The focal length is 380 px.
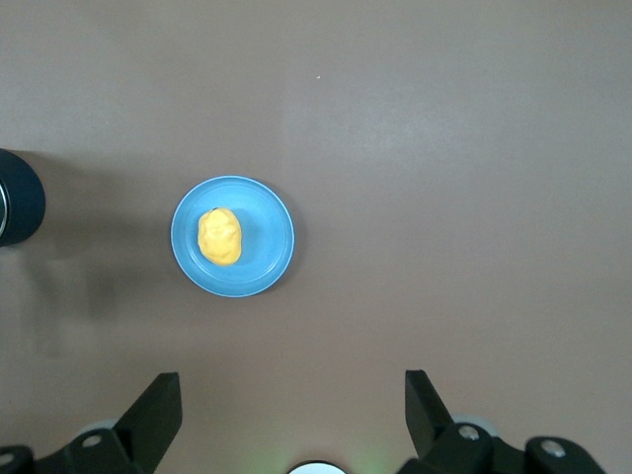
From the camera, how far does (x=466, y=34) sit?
0.578 meters

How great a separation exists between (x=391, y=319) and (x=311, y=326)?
139 millimetres

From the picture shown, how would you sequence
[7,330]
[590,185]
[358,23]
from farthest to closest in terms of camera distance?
[7,330] > [590,185] > [358,23]

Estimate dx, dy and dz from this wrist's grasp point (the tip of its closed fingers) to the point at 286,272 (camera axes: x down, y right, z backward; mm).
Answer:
(-3, -42, -481)

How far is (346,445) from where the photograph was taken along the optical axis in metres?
0.705

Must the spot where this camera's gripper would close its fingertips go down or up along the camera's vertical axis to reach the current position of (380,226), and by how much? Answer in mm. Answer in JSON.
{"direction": "up", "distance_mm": 79}

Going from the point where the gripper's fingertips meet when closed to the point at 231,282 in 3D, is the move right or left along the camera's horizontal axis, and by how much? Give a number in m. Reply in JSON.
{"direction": "left", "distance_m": 0.133}

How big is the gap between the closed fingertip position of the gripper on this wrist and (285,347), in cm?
52.3

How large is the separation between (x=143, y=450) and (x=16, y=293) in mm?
709

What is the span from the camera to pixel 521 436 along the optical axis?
0.702 m

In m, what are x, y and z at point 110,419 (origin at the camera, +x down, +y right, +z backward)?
(0.332, -0.382, -0.695)

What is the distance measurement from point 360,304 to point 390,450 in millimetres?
294

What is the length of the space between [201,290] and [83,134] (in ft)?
1.029

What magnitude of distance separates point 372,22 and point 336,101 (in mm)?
128

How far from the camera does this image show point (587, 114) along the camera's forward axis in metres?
0.598

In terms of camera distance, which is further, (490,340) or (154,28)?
(490,340)

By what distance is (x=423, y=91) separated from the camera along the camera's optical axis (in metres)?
0.593

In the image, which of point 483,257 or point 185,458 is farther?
point 185,458

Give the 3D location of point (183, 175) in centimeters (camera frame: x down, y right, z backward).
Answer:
(-10.2, -21.9, -61.6)

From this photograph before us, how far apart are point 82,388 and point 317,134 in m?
0.614

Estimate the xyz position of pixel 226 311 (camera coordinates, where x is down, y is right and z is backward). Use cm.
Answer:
(12.6, -15.8, -65.7)

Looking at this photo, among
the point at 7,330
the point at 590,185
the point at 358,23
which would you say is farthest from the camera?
the point at 7,330

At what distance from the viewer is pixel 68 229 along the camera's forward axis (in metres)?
0.632

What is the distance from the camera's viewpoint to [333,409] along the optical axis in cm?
69.1

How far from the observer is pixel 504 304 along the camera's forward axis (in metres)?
0.655

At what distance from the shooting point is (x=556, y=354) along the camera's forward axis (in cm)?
67.1
